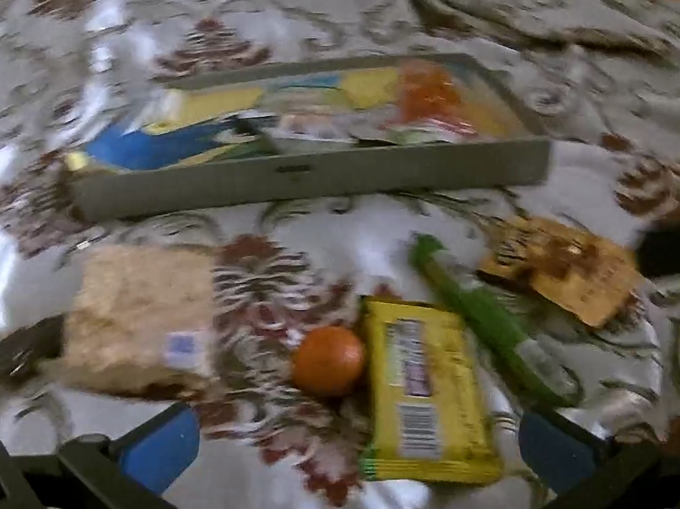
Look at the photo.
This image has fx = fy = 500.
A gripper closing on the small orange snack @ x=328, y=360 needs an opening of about thirty-four millimetres.
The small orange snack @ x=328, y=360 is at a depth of two hundred twenty-seven millimetres.
